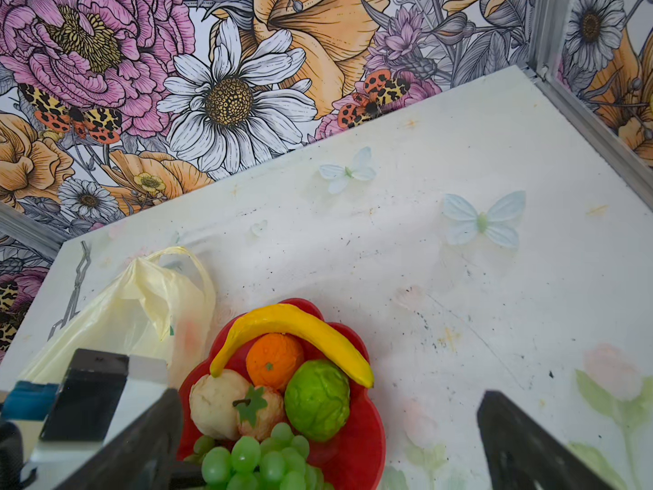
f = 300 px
Query: What is the remaining forward travel for the fingers to reach the red flower-shaped plate @ x=368, y=445? Reply in plain English.
Result: Ignoring sideways offset, the red flower-shaped plate @ x=368, y=445 is ahead of the fingertips along the tool axis by 4.3 in.
Query: Is the fake fruits @ x=274, y=368 to your left, gripper-wise?
Result: yes
Query: If the gripper moves 4 in in the direction it points, is it still short of the fake fruits @ x=274, y=368, or not?
Result: yes
